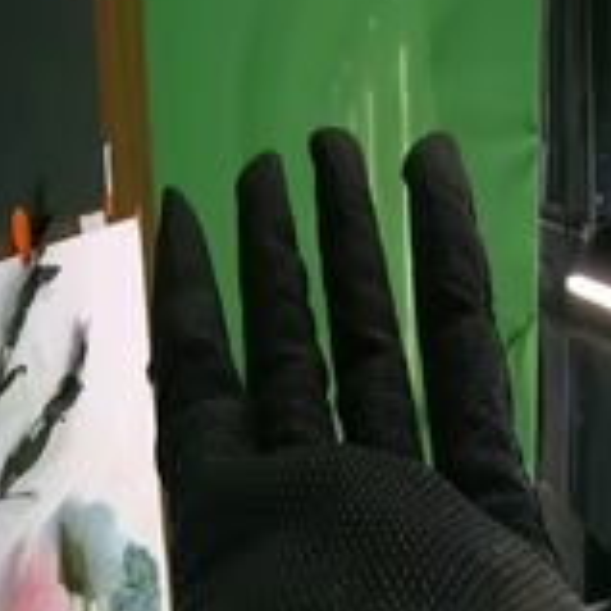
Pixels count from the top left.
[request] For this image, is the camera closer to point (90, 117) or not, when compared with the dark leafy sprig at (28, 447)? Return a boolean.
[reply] false
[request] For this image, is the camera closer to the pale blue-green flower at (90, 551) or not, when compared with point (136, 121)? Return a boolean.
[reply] true
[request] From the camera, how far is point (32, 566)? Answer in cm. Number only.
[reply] 26.9
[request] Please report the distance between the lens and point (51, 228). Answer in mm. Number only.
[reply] 300
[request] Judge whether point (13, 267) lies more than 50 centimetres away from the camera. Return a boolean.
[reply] false
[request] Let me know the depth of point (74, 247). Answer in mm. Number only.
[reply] 330
